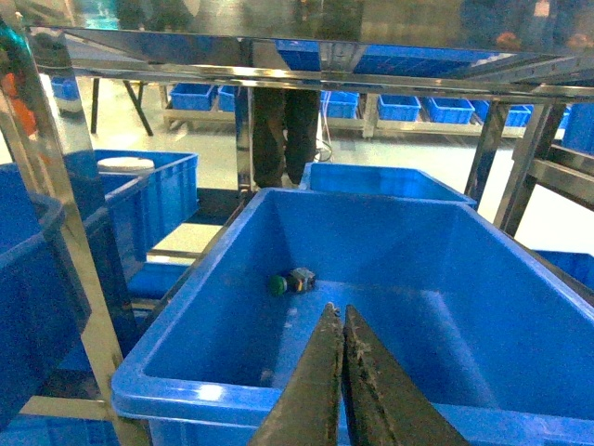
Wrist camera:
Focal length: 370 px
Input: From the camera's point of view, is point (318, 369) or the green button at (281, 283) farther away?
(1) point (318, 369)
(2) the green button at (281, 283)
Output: (2) the green button at (281, 283)
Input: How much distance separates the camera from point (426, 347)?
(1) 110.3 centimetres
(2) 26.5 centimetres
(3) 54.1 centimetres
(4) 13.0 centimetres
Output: (3) 54.1 centimetres
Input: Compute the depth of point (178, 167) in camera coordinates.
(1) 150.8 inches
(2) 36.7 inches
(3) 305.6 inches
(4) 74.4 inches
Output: (2) 36.7 inches
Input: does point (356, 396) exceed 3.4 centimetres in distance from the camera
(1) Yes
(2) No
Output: (1) Yes
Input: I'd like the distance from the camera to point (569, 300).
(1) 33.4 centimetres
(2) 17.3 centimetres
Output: (1) 33.4 centimetres
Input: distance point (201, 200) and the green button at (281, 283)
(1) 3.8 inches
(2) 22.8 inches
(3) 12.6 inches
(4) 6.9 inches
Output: (2) 22.8 inches
